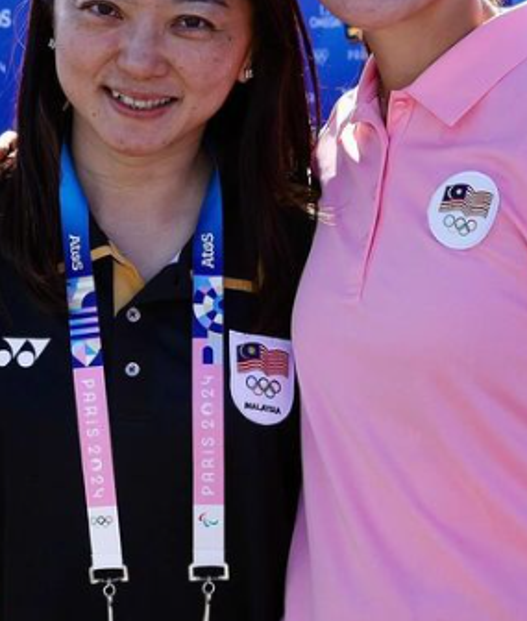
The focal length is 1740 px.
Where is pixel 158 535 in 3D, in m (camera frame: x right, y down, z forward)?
(-0.13, 0.27, 2.06)

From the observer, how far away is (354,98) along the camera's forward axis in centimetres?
226

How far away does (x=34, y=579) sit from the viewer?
209 cm

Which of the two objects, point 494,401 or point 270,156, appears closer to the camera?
point 494,401

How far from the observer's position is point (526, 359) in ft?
6.04

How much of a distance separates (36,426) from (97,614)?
0.24 meters

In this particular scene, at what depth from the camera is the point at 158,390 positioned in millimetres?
2080

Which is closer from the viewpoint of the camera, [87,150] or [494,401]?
[494,401]

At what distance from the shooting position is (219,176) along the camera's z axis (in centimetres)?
224

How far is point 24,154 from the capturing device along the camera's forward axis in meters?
2.24

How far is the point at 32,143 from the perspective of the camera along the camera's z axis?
7.42 ft

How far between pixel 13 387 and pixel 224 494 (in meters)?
0.29

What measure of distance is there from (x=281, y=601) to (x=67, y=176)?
0.59 m

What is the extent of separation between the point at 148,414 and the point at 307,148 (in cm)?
46

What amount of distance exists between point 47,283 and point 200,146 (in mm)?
318

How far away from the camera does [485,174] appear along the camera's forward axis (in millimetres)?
1889

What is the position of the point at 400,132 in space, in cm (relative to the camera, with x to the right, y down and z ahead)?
(16, -21, 204)

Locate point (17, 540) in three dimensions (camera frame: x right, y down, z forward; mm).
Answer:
(-296, 277, 2091)

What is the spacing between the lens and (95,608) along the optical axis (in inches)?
81.5

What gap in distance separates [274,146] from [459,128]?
0.36 meters
